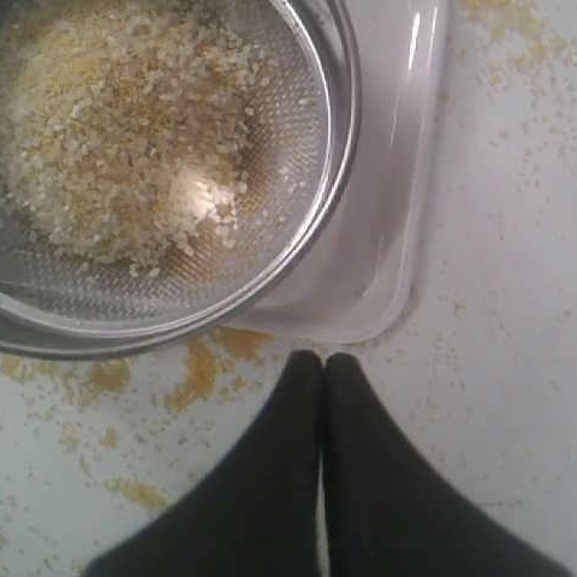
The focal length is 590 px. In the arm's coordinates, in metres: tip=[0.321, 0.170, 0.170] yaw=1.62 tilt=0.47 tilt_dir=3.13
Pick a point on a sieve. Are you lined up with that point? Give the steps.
Sieve: at (15, 277)
Spot straight below the gripper: (310, 370)
Gap right in the picture ≈ -0.131 m
Gap up in the picture ≈ 0.040 m
Picture right, in the arm's axes = (cos(yaw), sin(yaw)) = (cos(1.62), sin(1.62)) = (-0.049, 0.999)
Picture up, in the arm's axes = (-sin(yaw), cos(yaw)) = (-0.999, -0.049)
Move = gap right × picture right + gap up × picture up = -0.131 × (-0.049, 0.999) + 0.040 × (-0.999, -0.049) = (-0.034, -0.133) m
Goal = tip + move = (0.321, 0.170) + (-0.034, -0.133) = (0.287, 0.037) m
Length of the move = √((-0.034)² + (-0.133)²) = 0.137 m
Lined up (within 0.02 m)? 0.137 ≥ 0.02, so no
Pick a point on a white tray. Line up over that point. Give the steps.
White tray: at (346, 293)
Spot straight below the gripper: (310, 370)
Gap right in the picture ≈ 0.017 m
Gap up in the picture ≈ 0.037 m
Picture right, in the arm's axes = (cos(yaw), sin(yaw)) = (cos(1.62), sin(1.62)) = (-0.049, 0.999)
Picture up, in the arm's axes = (-sin(yaw), cos(yaw)) = (-0.999, -0.049)
Move = gap right × picture right + gap up × picture up = 0.017 × (-0.049, 0.999) + 0.037 × (-0.999, -0.049) = (-0.038, 0.015) m
Goal = tip + move = (0.321, 0.170) + (-0.038, 0.015) = (0.283, 0.185) m
Length of the move = √((-0.038)² + 0.015²) = 0.041 m
Lined up before moving (within 0.02 m)? 0.041 ≥ 0.02, so no
